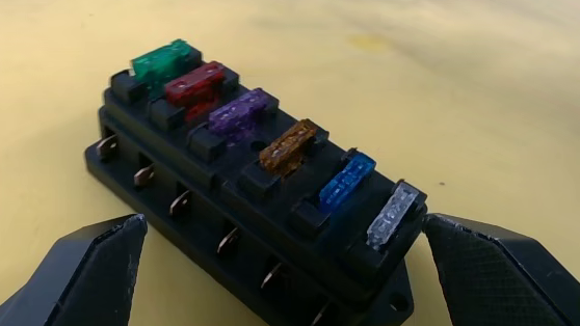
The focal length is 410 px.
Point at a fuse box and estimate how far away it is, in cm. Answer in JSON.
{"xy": [287, 216], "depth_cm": 9.9}
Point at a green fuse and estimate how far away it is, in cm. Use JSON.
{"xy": [160, 65], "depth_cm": 12.2}
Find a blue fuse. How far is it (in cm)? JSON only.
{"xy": [336, 191], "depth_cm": 10.1}
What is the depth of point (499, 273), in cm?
7.3
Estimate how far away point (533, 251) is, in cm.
7.1
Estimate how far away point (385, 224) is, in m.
0.093
